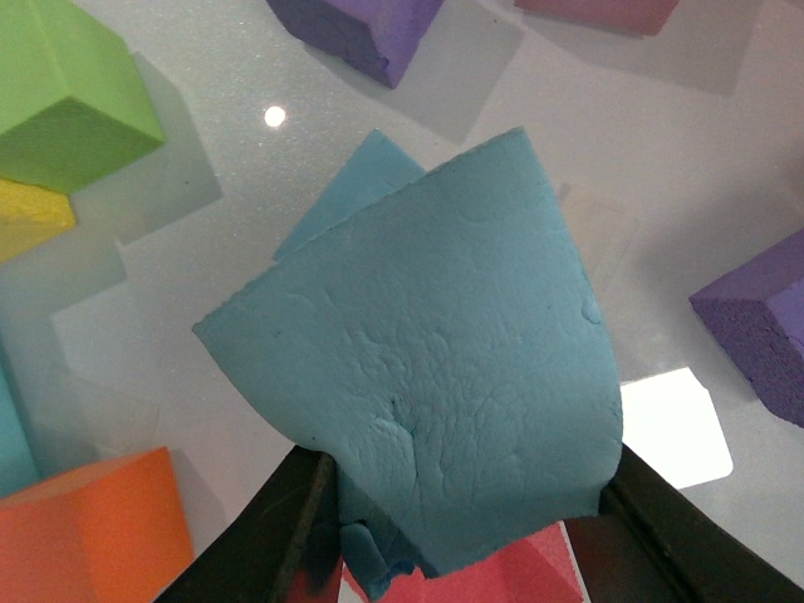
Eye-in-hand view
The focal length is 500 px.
the top blue block, width
It's about 49 millimetres across.

What is the distance between the camera and the top blue block?
That's 78 millimetres.

